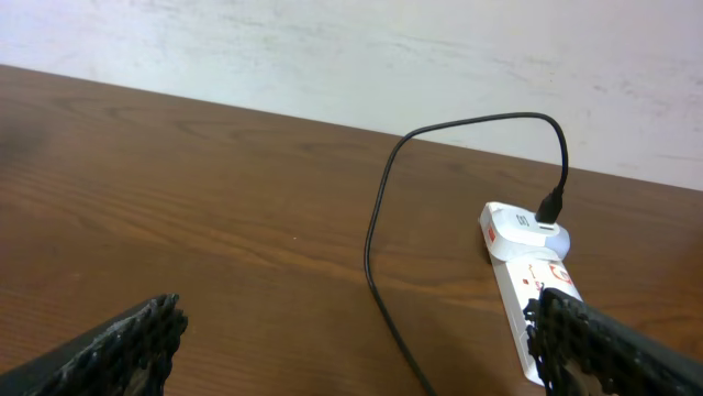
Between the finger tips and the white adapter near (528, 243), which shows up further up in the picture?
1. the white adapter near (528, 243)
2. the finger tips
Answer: 1
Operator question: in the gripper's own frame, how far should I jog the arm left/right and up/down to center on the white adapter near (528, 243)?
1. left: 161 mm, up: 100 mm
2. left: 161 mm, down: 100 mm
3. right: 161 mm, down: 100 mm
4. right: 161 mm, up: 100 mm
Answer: 3
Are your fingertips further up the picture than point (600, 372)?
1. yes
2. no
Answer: 1
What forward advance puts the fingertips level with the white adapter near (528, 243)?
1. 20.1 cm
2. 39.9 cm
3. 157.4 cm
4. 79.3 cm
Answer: 1
